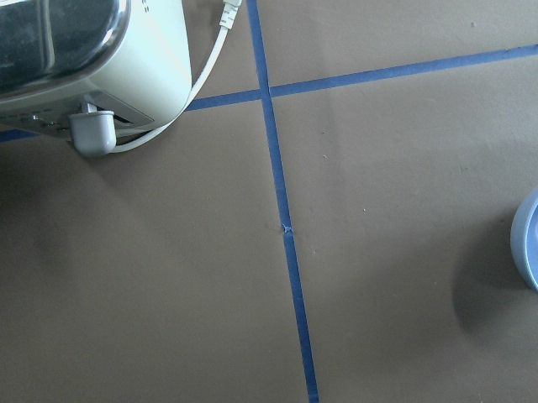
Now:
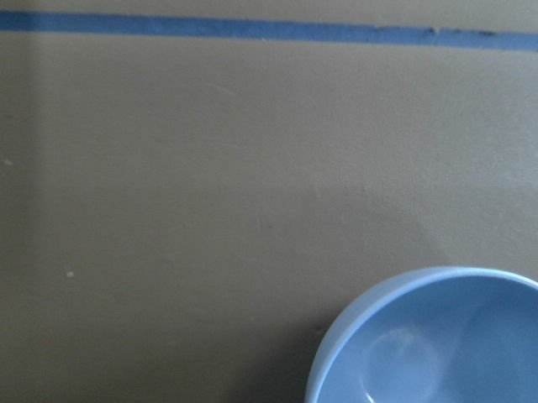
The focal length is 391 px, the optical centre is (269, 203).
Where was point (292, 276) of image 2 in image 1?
[483, 194]
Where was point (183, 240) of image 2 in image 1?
[420, 183]
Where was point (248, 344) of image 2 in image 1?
[464, 235]
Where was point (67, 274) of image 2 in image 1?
[363, 210]
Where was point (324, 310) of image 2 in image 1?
[504, 210]
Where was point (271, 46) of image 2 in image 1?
[451, 71]
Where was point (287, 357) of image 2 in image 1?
[486, 239]
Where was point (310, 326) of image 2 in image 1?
[497, 220]
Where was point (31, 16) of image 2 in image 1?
[326, 80]
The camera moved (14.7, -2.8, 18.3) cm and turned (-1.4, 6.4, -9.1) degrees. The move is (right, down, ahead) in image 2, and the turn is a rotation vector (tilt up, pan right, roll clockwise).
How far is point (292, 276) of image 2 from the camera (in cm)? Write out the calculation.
Match in image 1: (483, 194)
Lens distortion: small
With the camera's turn undone = (483, 194) rotated by (1.4, -6.4, 9.1) degrees = (429, 214)
Disparity in x = 429 - 292 = 137 px
Pixels from centre = 429 - 269 = 160 px
Depth = (focal length * move right - pixels from centre * move ahead) / disparity = (391 * 14.7 - 160 * 18.3) / 137 = (5747.7 - 2928) / 137 = 2819.7 / 137 = 20.6 cm
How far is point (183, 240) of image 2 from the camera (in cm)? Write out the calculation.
Match in image 1: (420, 183)
Lens distortion: small
With the camera's turn undone = (420, 183) rotated by (1.4, -6.4, 9.1) degrees = (374, 194)
Disparity in x = 374 - 183 = 191 px
Pixels from centre = 374 - 269 = 105 px
Depth = (focal length * move right - pixels from centre * move ahead) / disparity = (391 * 14.7 - 105 * 18.3) / 191 = (5747.7 - 1921.5) / 191 = 3826.2 / 191 = 20.0 cm
